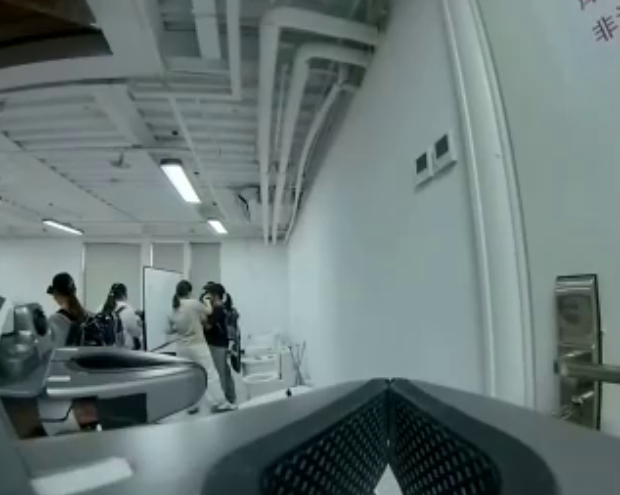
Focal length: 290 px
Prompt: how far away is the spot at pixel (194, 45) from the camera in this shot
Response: about 1498 millimetres

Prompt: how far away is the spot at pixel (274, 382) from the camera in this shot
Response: about 2960 millimetres

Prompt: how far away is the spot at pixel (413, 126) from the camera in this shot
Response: about 820 millimetres

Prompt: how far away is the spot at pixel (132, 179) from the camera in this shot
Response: about 2904 millimetres

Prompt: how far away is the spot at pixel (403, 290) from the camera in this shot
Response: about 895 millimetres

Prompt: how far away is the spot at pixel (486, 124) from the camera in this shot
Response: about 490 millimetres

